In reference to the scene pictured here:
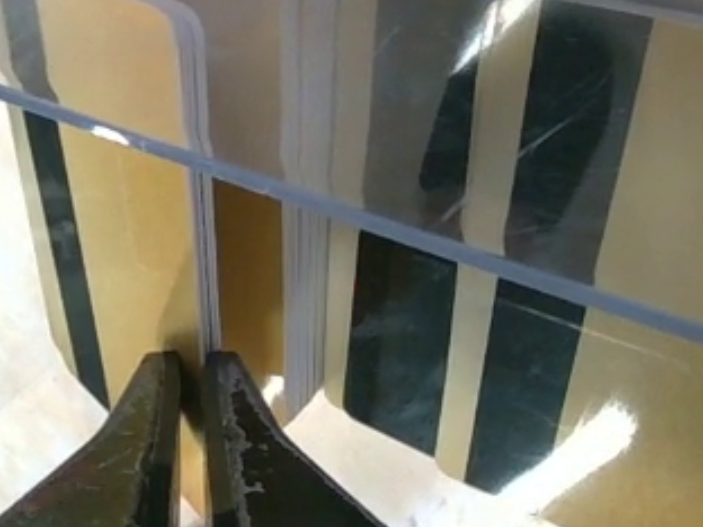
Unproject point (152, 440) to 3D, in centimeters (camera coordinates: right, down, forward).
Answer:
(-2.2, 1.9, 10.4)

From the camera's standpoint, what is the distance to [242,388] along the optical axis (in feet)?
0.41

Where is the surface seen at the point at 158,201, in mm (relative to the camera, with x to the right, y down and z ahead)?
(-27, -9, 133)

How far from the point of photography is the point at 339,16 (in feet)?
0.45

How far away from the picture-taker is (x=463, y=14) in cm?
12.7

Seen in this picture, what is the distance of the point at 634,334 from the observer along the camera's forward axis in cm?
13.6

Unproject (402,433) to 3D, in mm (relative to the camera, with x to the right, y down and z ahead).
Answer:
(8, 30, 174)

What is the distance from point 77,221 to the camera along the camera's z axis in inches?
6.04

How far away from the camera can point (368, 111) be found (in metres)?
0.14

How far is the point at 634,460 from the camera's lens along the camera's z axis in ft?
0.49

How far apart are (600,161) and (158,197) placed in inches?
2.27

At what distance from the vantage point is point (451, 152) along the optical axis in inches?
5.24

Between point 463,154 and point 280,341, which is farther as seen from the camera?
point 280,341

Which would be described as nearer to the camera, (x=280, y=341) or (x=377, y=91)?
(x=377, y=91)

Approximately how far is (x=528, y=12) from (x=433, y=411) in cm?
7.2

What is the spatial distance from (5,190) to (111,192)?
8.6 cm

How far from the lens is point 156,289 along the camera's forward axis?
0.14 meters

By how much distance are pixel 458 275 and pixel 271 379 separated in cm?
3.7
